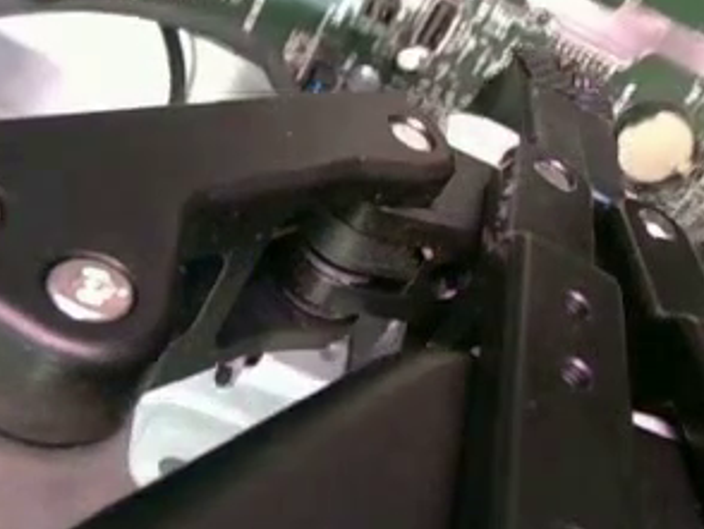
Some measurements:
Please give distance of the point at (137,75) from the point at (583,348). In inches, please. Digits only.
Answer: 7.5
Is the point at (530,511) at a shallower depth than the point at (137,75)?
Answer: yes
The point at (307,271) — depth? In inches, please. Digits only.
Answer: 4.3
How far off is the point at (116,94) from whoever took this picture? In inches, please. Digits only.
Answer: 10.1
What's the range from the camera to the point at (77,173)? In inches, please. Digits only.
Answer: 3.2
